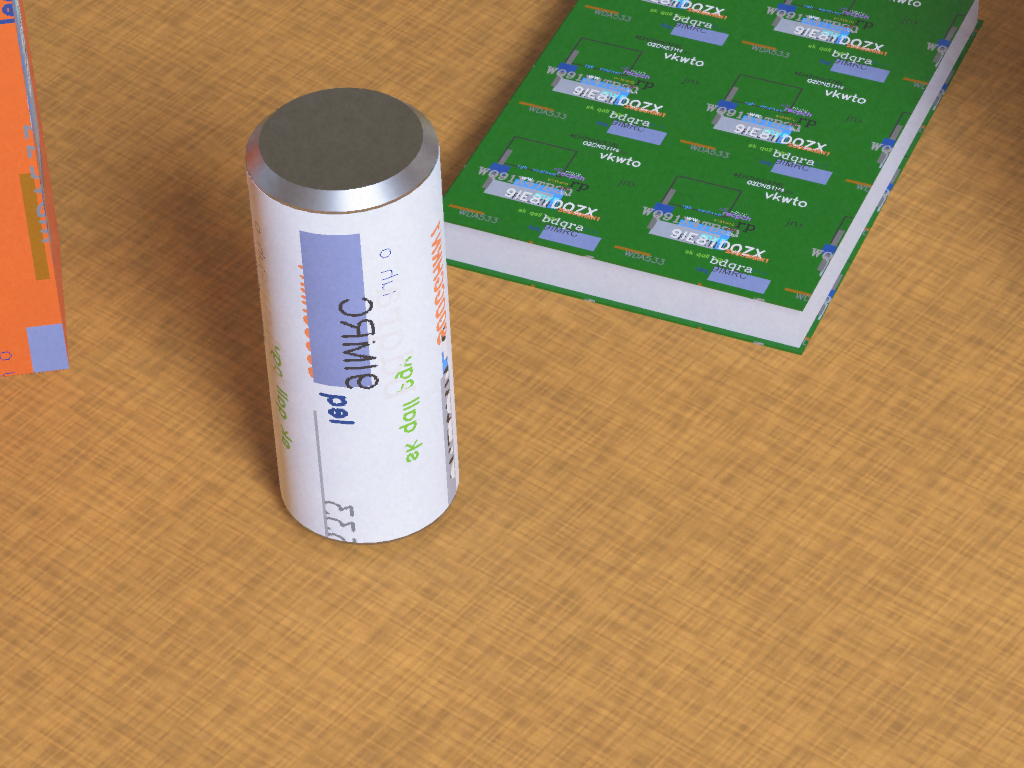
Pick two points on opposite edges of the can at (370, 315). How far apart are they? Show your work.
Physical span ≈ 5.2 cm
Edges: (262, 322), (448, 310)
Span in pixels = √((448 − 262)² + (322 − 310)²) = 186 px
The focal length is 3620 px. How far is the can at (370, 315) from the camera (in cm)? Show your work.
Depth = focal length × physical span / span in pixels = 3620 × 5.2 / 186 = 101.2 cm
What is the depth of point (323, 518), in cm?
104.9
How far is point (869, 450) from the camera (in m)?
1.08
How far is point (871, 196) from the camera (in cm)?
115.3
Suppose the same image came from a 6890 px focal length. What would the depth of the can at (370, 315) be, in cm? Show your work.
Depth = focal length × physical span / span in pixels = 6890 × 5.2 / 186 = 192.6 cm
